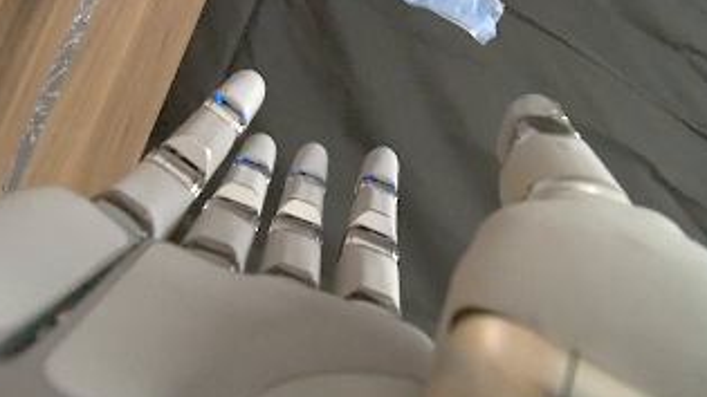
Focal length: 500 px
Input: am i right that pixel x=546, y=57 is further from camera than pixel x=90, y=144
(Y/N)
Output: Y
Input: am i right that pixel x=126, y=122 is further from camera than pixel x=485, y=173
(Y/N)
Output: N
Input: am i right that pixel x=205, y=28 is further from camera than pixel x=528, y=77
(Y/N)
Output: N
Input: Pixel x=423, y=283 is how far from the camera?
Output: about 60.2 cm
